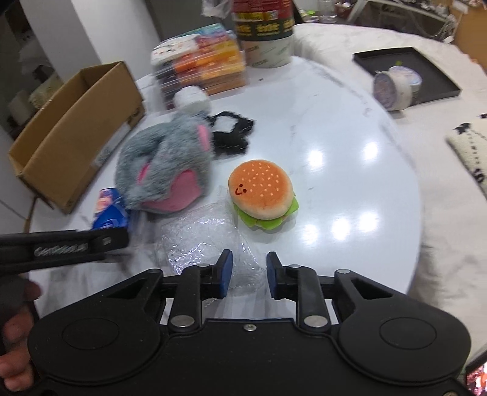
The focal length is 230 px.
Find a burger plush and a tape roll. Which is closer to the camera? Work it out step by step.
Burger plush: at (261, 192), depth ≈ 17.0 cm
Tape roll: at (395, 88), depth ≈ 51.8 cm
Depths: 17.0 < 51.8
Answer: burger plush
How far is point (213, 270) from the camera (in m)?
0.104
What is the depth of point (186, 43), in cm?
29.1
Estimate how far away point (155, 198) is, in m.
0.172
